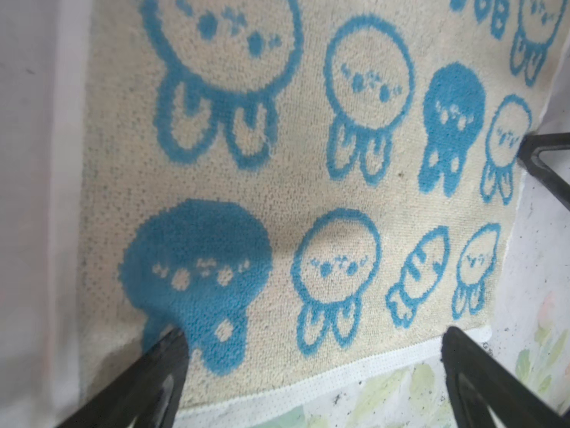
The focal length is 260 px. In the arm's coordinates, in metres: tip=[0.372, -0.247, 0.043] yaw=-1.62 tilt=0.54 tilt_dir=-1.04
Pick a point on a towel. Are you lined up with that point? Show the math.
Towel: pixel (311, 116)
Going straight down, the gripper lands at: (286, 305)
Offset right in the picture ≈ 0.011 m
Offset up in the picture ≈ 0.078 m
Picture right, in the arm's axes = (cos(yaw), sin(yaw)) = (cos(-1.62), sin(-1.62)) = (-0.049, -0.999)
Picture up, in the arm's axes = (-sin(yaw), cos(yaw)) = (0.999, -0.049)
Move = offset right · picture right + offset up · picture up = 0.011 · (-0.049, -0.999) + 0.078 · (0.999, -0.049) = (0.077, -0.015) m
Goal = tip + move = (0.372, -0.247) + (0.077, -0.015) = (0.449, -0.262) m
Length of the move = √(0.077² + (-0.015)²) = 0.078 m
Lined up (within 0.02 m)? 0.078 ≥ 0.02, so no
